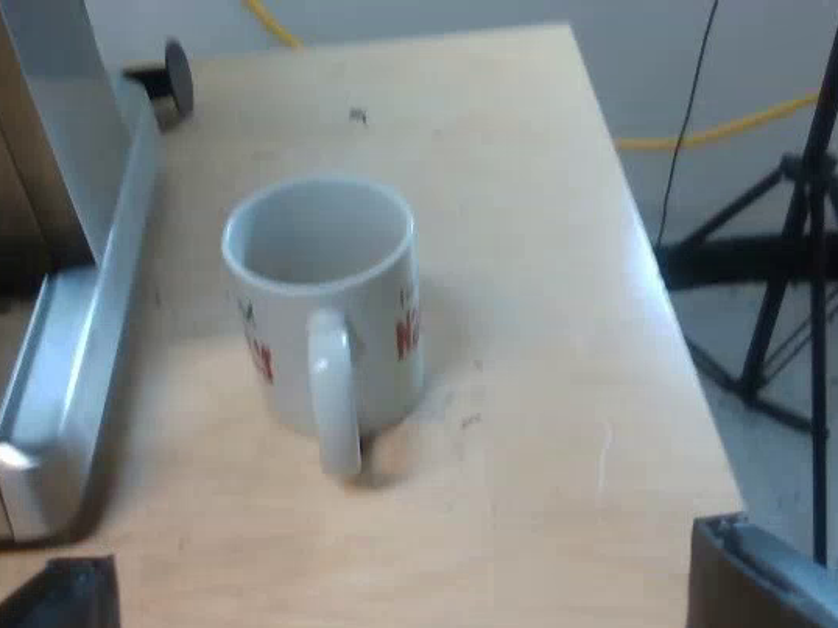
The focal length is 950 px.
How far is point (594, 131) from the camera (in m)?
0.606
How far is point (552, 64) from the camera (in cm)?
67.0
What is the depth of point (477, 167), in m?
0.589
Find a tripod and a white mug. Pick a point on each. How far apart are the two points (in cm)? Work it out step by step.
Tripod: pixel (816, 183), depth: about 111.2 cm
White mug: pixel (318, 248), depth: about 45.2 cm
Difference in the image plane: about 56.0 cm
Depth difference = 111.2 - 45.2 = 66.0 cm
Straight-line distance = sqrt(difference in the image plane^2 + depth difference^2) = sqrt(56.0^2 + 66.0^2) = 86.6 cm
